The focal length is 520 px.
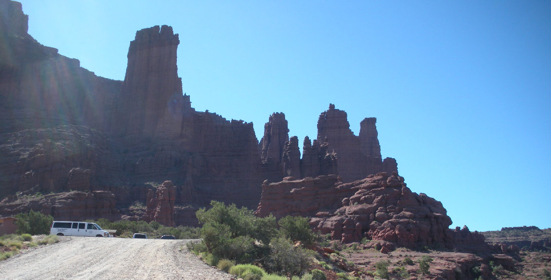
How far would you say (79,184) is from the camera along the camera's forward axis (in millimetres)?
77312

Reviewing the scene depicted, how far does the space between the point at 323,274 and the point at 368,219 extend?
90.9 ft

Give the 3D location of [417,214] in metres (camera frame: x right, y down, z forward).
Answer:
(14.92, 7.87, 54.84)

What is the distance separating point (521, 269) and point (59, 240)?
154 ft

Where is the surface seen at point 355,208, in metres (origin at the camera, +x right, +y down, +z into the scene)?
(9.03, 7.71, 58.94)

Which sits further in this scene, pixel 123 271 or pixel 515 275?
pixel 515 275

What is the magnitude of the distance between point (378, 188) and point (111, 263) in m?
38.7

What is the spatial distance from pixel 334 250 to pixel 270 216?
11.0m

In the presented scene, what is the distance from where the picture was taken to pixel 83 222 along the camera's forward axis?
143 ft

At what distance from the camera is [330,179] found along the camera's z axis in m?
69.3

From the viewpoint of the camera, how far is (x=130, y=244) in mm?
35375

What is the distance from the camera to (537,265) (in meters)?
59.9

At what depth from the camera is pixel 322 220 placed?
6112cm

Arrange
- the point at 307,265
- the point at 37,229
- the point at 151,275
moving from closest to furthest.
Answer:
the point at 151,275 < the point at 307,265 < the point at 37,229

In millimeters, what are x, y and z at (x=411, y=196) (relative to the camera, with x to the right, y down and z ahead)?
(14884, 6181, 56969)

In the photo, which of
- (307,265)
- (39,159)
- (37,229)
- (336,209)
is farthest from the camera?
(39,159)

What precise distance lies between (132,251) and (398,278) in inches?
829

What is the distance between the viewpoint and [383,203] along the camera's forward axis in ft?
188

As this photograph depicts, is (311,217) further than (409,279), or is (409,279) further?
(311,217)

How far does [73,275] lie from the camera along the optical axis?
22.7 meters

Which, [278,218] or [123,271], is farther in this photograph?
[278,218]

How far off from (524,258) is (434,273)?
2768 cm

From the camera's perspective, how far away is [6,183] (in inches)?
3091
